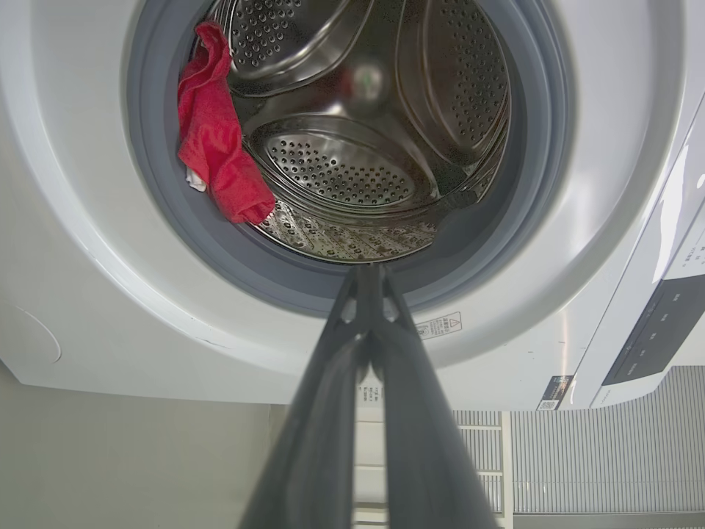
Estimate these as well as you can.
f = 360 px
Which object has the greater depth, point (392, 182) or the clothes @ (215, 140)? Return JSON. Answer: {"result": "point (392, 182)"}
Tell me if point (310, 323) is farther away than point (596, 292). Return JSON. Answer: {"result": true}
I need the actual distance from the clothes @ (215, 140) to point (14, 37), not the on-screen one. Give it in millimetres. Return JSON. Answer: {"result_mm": 153}
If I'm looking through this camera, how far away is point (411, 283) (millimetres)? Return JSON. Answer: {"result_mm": 376}
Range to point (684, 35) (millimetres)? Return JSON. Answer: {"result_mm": 207}
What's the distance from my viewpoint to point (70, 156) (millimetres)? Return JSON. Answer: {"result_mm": 314}
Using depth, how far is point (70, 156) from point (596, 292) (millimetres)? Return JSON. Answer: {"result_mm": 481}
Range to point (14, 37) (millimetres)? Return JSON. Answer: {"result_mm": 253}
